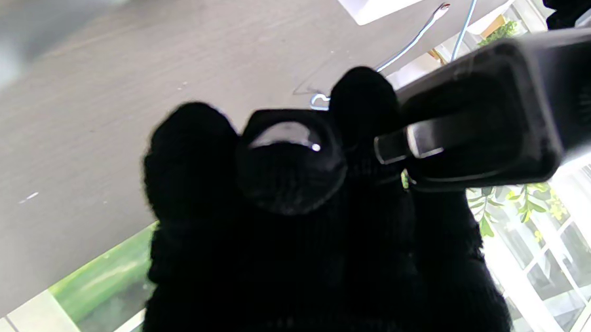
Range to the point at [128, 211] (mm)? The point at [128, 211] sits about 327 mm away.
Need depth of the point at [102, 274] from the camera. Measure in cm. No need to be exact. 47 cm from the camera.
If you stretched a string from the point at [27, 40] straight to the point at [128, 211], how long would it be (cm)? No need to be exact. Looks like 26 cm.
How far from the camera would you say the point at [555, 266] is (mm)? It's roughly 713 mm from the lens.
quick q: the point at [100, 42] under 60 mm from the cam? no
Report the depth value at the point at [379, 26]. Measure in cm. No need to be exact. About 28 cm.
